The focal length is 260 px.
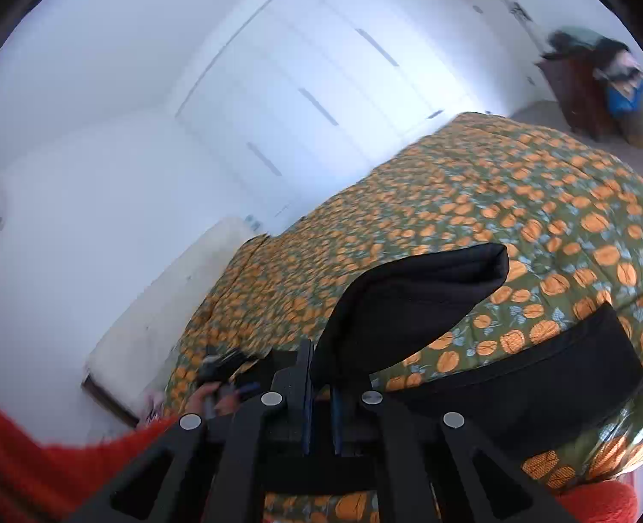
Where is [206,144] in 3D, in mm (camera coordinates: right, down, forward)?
(-1231, -1291, 2469)

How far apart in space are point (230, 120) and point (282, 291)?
2084 mm

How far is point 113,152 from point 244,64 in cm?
145.0

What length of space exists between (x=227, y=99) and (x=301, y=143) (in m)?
0.915

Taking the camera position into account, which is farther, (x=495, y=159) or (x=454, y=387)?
(x=495, y=159)

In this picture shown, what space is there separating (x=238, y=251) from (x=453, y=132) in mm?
1603

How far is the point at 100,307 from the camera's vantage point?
113.7 centimetres

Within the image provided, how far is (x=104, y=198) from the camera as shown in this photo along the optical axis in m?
1.428

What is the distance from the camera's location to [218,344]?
3.684 ft

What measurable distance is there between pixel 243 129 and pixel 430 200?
7.368 feet

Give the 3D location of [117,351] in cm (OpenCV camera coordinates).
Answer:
(-105.6, 44.5, 99.4)

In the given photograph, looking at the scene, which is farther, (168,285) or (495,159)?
(168,285)

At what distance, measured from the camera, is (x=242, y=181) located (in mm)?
2659

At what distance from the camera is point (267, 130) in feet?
7.600

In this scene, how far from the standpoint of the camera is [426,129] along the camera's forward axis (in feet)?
6.632

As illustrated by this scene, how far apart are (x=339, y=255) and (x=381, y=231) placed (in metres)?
0.196

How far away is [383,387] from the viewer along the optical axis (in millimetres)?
380

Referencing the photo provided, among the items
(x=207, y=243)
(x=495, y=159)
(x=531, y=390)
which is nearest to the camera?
(x=531, y=390)

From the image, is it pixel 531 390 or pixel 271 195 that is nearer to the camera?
pixel 531 390

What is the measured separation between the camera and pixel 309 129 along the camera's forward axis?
2250mm

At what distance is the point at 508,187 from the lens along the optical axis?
1.634ft

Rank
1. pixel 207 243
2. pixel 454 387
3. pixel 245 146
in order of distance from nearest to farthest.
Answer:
pixel 454 387 < pixel 207 243 < pixel 245 146

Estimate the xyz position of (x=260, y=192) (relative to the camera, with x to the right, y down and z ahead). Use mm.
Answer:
(-649, -743, 2710)
